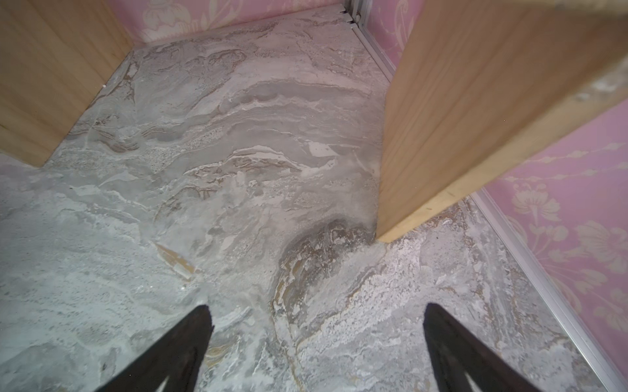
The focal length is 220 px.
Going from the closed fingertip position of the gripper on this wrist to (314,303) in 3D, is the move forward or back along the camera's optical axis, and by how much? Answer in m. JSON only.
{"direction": "forward", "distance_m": 0.109}

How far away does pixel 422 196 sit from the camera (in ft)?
0.473

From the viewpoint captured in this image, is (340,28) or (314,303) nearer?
(314,303)

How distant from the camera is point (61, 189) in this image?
0.233 metres

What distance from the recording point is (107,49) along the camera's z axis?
285 millimetres

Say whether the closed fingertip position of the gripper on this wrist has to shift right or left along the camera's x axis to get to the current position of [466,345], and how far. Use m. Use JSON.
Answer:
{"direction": "right", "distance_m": 0.048}

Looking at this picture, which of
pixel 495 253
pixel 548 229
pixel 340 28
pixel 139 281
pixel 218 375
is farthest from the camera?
pixel 340 28

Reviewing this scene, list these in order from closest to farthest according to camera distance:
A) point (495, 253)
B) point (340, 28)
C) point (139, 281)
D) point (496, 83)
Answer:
point (496, 83) < point (139, 281) < point (495, 253) < point (340, 28)

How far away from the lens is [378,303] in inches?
8.14

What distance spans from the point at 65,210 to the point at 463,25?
37.1 cm

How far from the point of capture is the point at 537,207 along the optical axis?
0.259 m

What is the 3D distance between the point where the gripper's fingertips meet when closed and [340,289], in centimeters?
12.2

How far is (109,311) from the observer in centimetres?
19.3

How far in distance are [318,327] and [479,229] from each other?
196 millimetres

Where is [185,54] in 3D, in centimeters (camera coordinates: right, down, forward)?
(-18.9, -18.8, 32.2)

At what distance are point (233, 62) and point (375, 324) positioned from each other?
1.168 feet

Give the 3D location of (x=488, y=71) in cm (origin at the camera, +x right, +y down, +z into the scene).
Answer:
(8.0, -5.1, 10.1)

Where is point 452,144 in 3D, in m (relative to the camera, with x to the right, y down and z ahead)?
(0.075, -0.024, 0.120)

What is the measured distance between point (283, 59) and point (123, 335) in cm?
34.9

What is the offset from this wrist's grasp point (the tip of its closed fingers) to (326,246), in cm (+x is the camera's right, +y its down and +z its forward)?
(1.2, 0.1, 13.0)

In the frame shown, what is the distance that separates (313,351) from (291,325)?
0.086ft

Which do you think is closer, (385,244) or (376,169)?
(385,244)

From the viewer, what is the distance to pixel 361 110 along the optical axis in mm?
297

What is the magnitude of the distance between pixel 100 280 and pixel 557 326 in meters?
0.426

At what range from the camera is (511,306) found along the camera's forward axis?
0.693 feet

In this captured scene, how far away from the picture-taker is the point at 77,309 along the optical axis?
192 mm

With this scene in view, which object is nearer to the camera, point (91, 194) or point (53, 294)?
point (53, 294)
